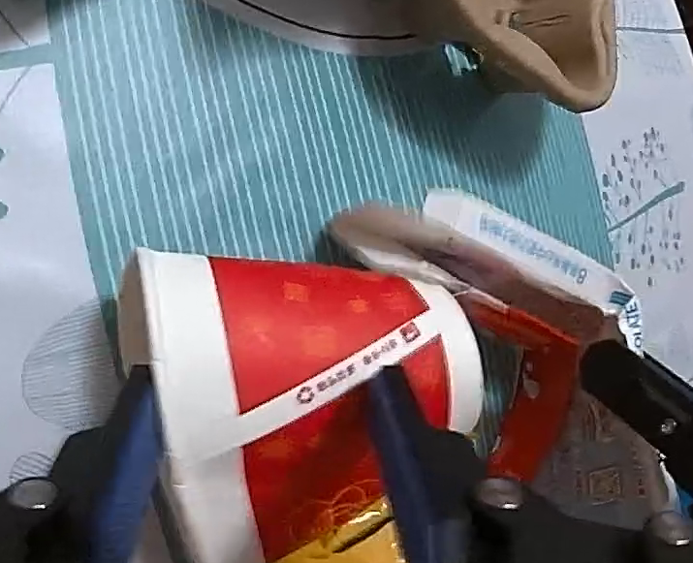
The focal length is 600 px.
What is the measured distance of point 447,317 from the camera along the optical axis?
147mm

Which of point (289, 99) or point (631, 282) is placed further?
point (631, 282)

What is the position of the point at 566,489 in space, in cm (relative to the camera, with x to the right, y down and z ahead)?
(8.1, 7.6, 19.8)

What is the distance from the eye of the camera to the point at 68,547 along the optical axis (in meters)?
0.070

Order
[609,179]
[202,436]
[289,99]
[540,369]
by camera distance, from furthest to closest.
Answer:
[609,179]
[540,369]
[289,99]
[202,436]

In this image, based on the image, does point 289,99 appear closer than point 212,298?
No

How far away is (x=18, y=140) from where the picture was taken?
136 mm

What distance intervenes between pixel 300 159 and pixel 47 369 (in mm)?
98

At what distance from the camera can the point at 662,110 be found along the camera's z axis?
1.055 ft

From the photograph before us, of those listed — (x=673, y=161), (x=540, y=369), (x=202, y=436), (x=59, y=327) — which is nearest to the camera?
(x=202, y=436)

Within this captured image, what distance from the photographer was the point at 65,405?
0.462ft

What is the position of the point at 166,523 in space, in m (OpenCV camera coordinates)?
(-0.049, 0.070, 0.154)

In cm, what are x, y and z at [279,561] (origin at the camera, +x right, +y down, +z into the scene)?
(-1.8, 8.5, 16.5)

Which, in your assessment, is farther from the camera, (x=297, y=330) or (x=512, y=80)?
(x=512, y=80)

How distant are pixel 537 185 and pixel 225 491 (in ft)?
0.604

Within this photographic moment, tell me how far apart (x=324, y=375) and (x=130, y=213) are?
7.0 cm

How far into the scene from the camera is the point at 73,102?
0.144 meters

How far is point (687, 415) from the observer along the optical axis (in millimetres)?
152

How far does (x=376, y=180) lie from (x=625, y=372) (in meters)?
0.103

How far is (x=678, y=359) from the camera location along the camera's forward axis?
31.4 centimetres

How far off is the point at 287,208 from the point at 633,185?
20.8cm

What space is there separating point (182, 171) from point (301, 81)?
0.051 metres

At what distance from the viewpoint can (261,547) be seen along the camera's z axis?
13.1cm
